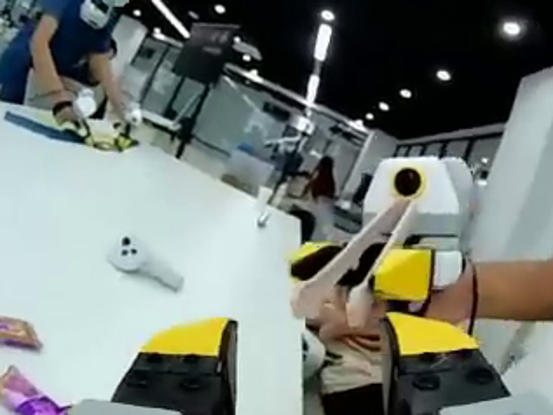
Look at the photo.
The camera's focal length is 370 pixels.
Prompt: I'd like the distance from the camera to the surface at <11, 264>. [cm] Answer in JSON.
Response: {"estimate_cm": 39.7}

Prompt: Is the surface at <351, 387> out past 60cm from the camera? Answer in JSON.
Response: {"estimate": true}

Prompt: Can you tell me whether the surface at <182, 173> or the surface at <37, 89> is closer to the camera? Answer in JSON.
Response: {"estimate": "surface at <37, 89>"}

